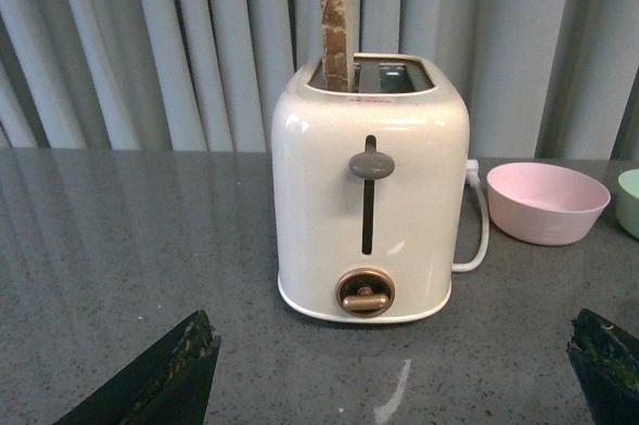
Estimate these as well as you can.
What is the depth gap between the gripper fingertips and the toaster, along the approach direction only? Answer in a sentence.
The gripper's remaining advance to be level with the toaster is 5.4 in.
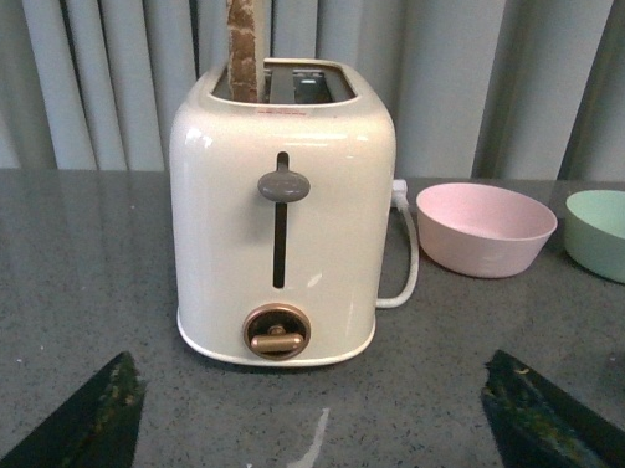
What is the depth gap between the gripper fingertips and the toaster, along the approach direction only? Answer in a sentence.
The gripper's remaining advance to be level with the toaster is 5.4 in.
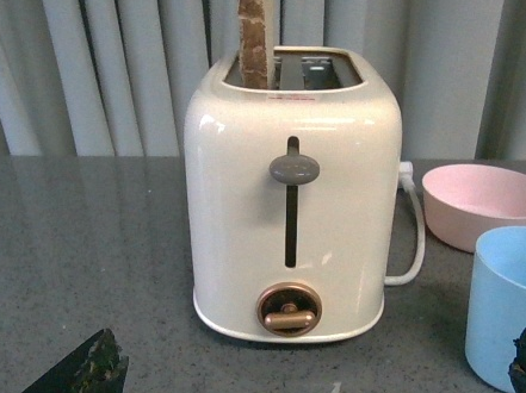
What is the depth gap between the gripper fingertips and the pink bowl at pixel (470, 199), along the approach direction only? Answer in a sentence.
The gripper's remaining advance to be level with the pink bowl is 14.7 in.
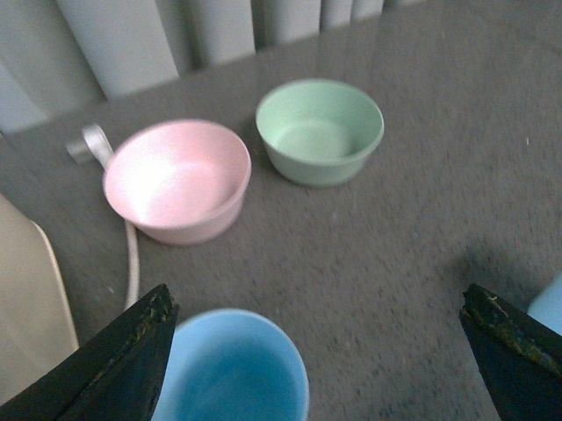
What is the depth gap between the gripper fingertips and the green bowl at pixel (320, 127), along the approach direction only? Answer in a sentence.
The gripper's remaining advance to be level with the green bowl at pixel (320, 127) is 12.1 in.
